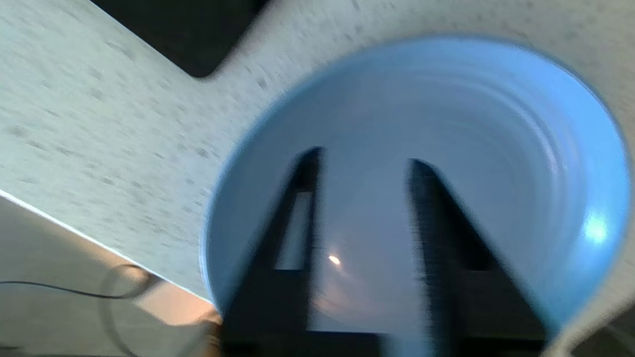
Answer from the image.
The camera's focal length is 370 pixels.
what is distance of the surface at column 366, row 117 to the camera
17.1 cm.
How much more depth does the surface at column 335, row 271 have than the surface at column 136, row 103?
4.4 cm.
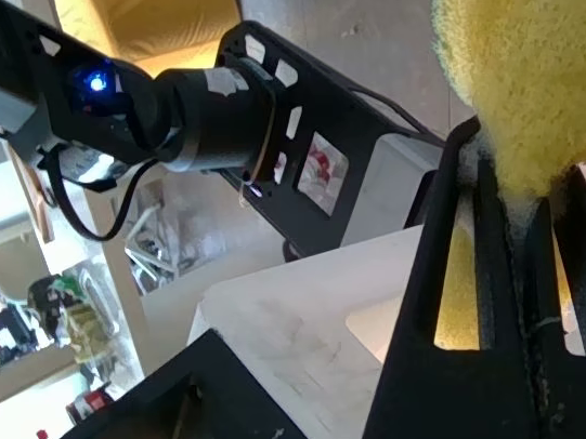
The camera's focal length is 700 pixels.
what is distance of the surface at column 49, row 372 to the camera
418.6 cm.
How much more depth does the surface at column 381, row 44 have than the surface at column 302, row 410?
162.6 cm.
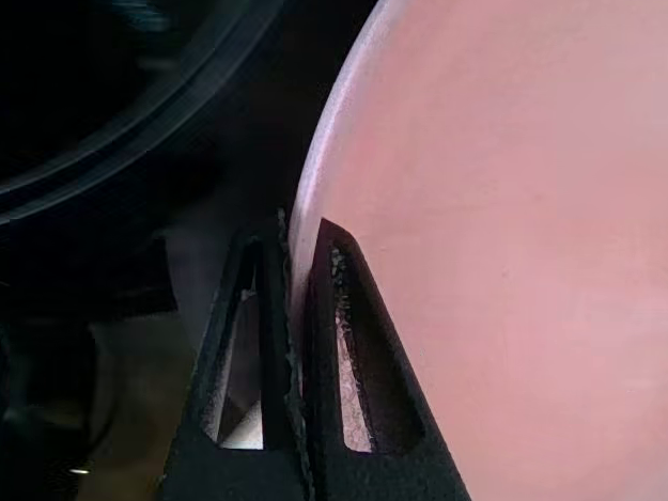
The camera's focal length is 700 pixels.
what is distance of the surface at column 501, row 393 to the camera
19.8 cm.
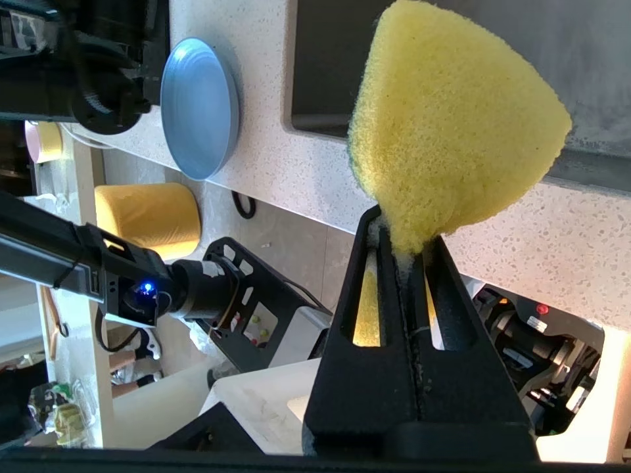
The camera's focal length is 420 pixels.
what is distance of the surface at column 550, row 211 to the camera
31.6 cm.
